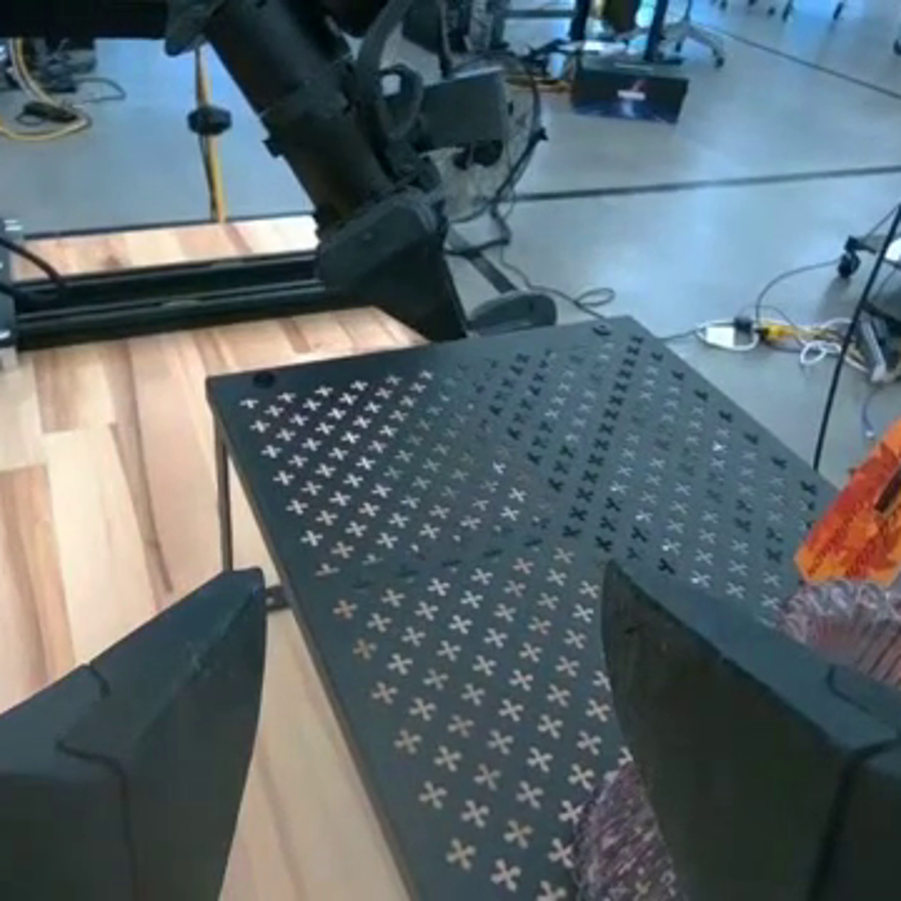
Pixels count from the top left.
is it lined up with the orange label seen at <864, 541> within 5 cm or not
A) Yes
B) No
B) No

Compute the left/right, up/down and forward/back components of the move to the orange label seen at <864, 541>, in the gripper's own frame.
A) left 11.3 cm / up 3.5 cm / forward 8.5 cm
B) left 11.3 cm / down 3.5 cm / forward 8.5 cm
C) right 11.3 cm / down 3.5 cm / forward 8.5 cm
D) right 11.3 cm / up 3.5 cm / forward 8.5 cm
C) right 11.3 cm / down 3.5 cm / forward 8.5 cm

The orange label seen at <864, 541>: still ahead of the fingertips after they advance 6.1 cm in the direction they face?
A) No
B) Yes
B) Yes

